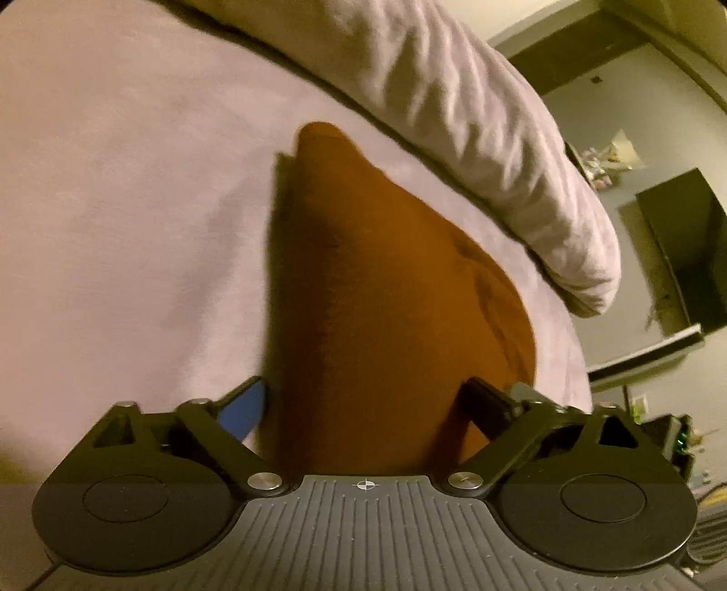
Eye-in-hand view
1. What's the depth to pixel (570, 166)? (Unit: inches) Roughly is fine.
16 in.
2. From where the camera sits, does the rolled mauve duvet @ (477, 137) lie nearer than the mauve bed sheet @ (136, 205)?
No.
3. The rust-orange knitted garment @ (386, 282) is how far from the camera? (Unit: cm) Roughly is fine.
15 cm.
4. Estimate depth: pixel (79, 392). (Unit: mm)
92 mm.
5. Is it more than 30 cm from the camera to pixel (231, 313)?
No.
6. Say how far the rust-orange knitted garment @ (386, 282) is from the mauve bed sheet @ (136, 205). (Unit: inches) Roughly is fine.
5 in.
